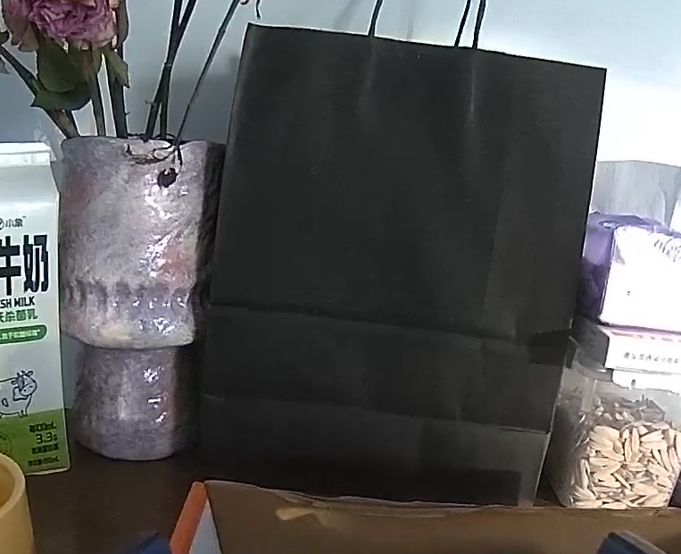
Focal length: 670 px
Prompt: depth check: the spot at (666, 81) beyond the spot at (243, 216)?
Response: yes

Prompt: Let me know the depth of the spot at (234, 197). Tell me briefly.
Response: Estimated at 45 cm.

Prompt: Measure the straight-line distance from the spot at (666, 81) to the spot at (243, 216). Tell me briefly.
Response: Looks like 38 cm.

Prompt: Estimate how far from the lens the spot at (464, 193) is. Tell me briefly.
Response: Roughly 45 cm from the viewpoint.

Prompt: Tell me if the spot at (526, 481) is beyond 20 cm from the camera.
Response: yes

